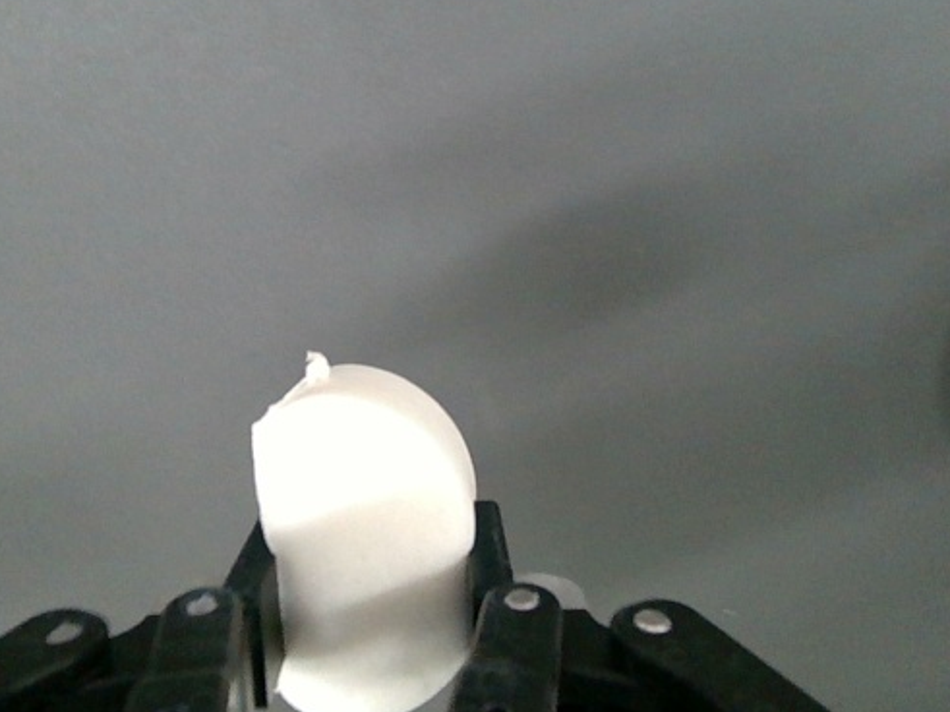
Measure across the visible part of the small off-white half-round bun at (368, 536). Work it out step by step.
Physical size ~ 3.9 cm
Opposite edges: (269, 547), (475, 526)
Size in pixels = sqrt((475 - 269)**2 + (547 - 526)**2) = 207 px
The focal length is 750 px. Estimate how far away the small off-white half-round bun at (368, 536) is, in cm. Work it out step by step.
Depth = focal length * physical size / size in pixels = 750 * 3.9 / 207 = 14.1 cm
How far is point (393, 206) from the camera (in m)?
0.391
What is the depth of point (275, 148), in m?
0.374
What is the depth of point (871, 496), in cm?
49.4
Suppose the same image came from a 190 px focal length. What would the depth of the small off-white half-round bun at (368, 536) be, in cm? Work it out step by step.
Depth = focal length * physical size / size in pixels = 190 * 3.9 / 207 = 3.6 cm
